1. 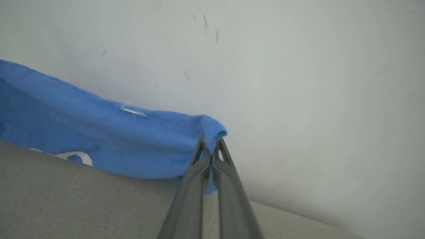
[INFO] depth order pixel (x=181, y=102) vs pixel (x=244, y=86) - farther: pixel (x=181, y=102)
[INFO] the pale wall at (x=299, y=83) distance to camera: 0.25 metres
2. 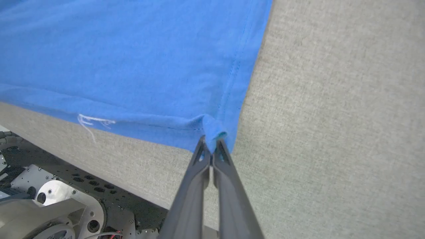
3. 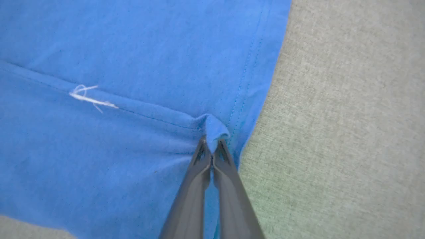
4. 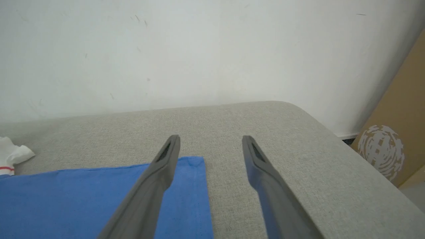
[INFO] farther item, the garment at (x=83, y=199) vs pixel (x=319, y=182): pixel (x=319, y=182)
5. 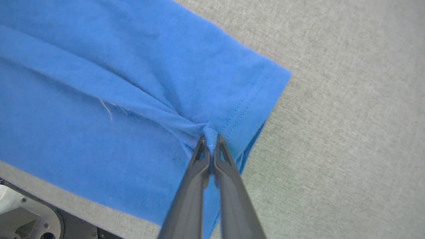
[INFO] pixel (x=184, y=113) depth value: 0.12 metres
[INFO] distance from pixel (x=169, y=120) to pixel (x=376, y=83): 0.18 metres
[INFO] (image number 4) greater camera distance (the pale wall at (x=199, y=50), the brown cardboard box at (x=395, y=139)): the brown cardboard box
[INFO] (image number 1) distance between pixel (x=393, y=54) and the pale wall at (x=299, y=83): 0.12 metres
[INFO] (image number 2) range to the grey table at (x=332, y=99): 0.13 metres
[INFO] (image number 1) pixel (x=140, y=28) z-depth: 0.26 metres
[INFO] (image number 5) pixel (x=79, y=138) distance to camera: 0.11 metres
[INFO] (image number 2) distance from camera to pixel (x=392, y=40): 0.14 metres
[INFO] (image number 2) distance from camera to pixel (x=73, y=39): 0.15 metres
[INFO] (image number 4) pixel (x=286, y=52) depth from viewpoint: 0.55 metres
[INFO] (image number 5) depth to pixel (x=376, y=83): 0.14 metres
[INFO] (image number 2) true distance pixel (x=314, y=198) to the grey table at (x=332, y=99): 0.08 metres
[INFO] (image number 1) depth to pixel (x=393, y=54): 0.20 metres
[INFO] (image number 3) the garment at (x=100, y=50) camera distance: 0.11 metres
